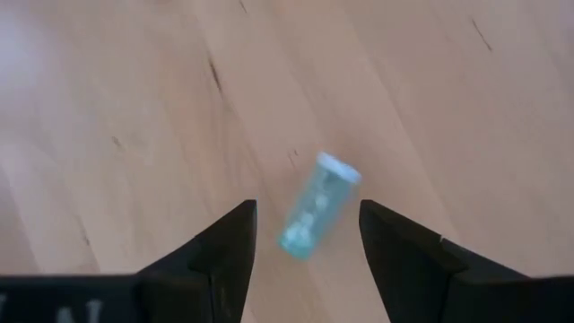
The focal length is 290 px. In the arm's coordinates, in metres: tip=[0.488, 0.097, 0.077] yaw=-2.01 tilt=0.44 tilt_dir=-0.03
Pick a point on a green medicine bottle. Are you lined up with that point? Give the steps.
Green medicine bottle: pixel (316, 208)
Going straight down, the gripper lands at: (327, 194)
Gap right in the picture ≈ -0.008 m
Gap up in the picture ≈ -0.009 m
Picture right, in the arm's axes = (cos(yaw), sin(yaw)) = (cos(-2.01), sin(-2.01)) = (-0.425, -0.905)
Picture up, in the arm's axes = (-sin(yaw), cos(yaw)) = (0.905, -0.425)
Move = gap right · picture right + gap up · picture up = -0.008 · (-0.425, -0.905) + (-0.009) · (0.905, -0.425) = (-0.005, 0.011) m
Target = tip + move = (0.488, 0.097) + (-0.005, 0.011) = (0.483, 0.108) m
Distance to move = √((-0.005)² + 0.011²) = 0.012 m
Lined up (within 0.02 m)? 0.012 < 0.02, so yes
